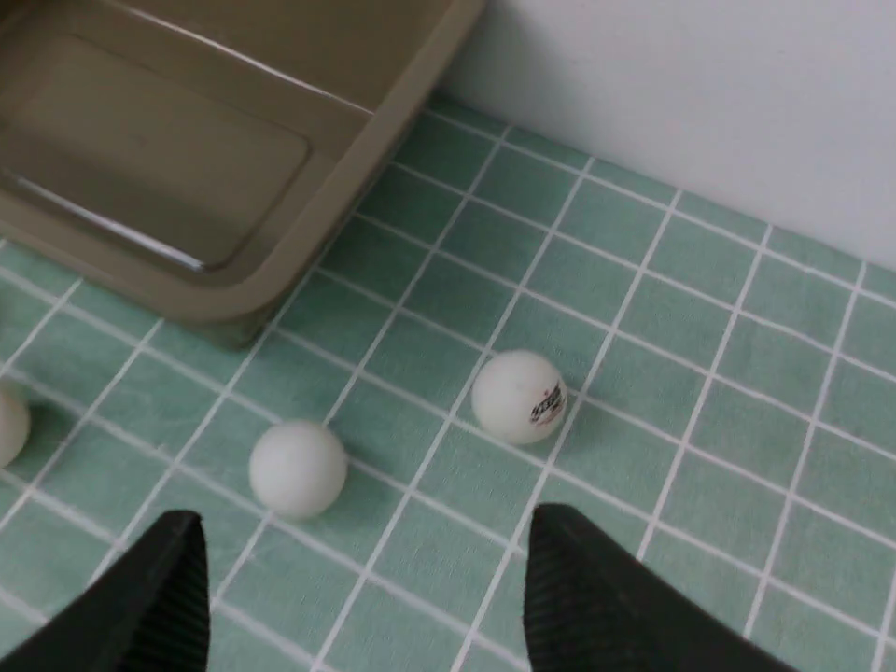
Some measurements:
The breadth of the round white table tennis ball at pixel (299, 458) is about 3.9 centimeters.
